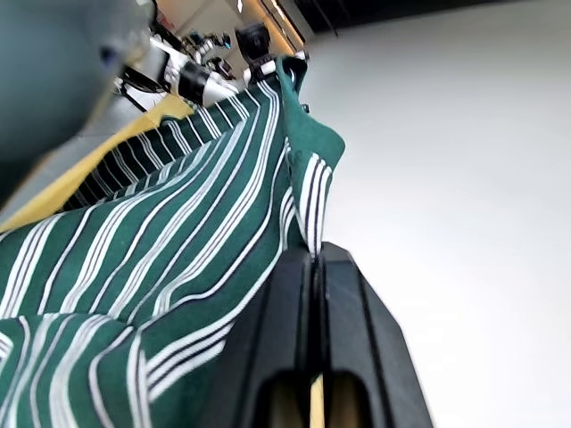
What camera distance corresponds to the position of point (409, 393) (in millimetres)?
52

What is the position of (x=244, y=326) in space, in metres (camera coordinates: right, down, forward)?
(-0.010, 0.023, 0.064)

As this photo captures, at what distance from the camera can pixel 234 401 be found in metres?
0.052

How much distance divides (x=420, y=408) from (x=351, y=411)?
13 mm

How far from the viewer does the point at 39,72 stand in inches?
7.34

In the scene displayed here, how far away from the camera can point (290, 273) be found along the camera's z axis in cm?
7.4

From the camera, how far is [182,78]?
1.332ft

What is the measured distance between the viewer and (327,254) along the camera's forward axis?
0.080m

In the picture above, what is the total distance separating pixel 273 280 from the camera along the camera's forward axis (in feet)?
0.235

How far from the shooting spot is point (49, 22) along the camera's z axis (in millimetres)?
184

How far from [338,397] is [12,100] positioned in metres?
0.267

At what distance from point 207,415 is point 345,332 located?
0.032 m

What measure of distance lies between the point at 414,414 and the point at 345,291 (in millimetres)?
28

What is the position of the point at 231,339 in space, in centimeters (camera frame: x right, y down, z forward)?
(-1.3, 2.6, 6.4)

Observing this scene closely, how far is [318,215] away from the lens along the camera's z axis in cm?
9.3

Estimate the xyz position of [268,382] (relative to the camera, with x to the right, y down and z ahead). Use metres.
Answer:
(-0.004, 0.031, 0.055)

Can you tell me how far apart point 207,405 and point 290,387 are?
0.055 ft
